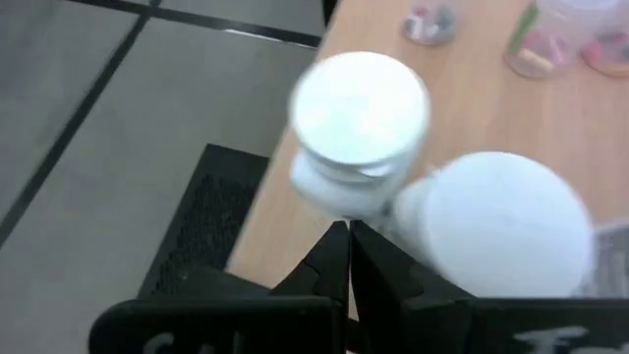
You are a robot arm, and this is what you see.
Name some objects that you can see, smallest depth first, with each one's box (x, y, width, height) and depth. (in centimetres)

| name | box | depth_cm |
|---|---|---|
| white plastic bottle | [391, 151, 206, 147] | 7.3 |
| white plastic bottle | [289, 52, 140, 168] | 8.3 |
| clear plastic cup | [505, 0, 113, 79] | 17.5 |
| clear plastic cup | [402, 0, 59, 45] | 19.5 |
| black floor mat | [139, 145, 129, 153] | 58.9 |

